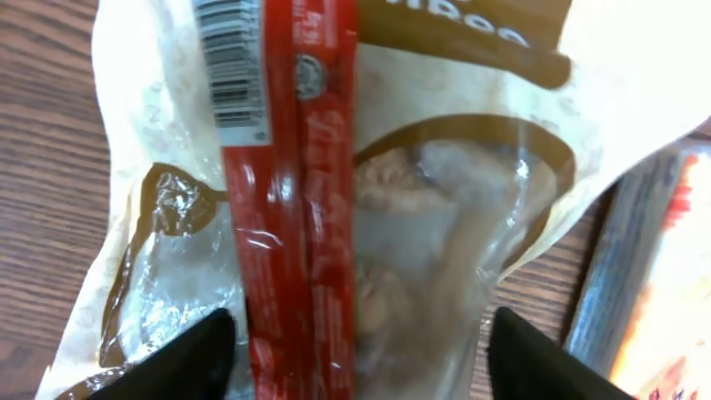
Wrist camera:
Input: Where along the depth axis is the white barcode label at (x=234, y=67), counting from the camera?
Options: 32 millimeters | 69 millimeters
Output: 69 millimeters
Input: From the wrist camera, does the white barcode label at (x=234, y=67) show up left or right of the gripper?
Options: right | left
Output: left
